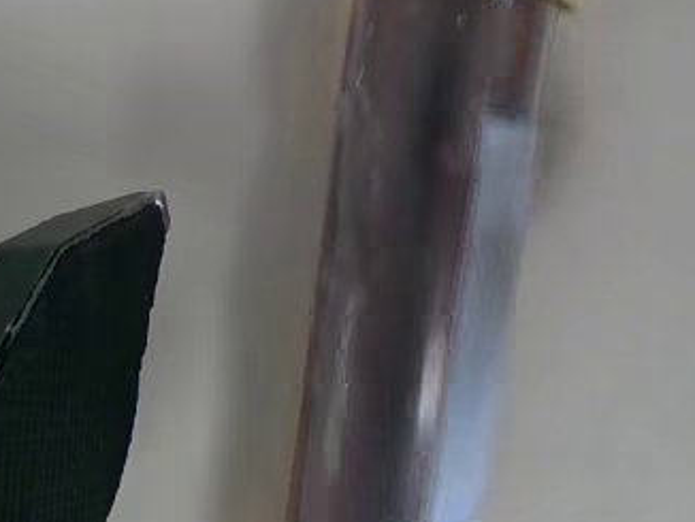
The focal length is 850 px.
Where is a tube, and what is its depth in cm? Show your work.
Position in the image: (433, 316)
Opposite edges: (320, 253), (517, 271)
Apparent size = sqrt((517 - 320)^2 + (271 - 253)^2) = 198 px
Real size ≈ 2.8 cm
Depth = focal length * real size / apparent size = 850 * 2.8 / 198 = 12.0 cm
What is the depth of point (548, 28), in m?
0.117
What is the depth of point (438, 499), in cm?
11.5
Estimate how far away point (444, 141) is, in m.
0.111
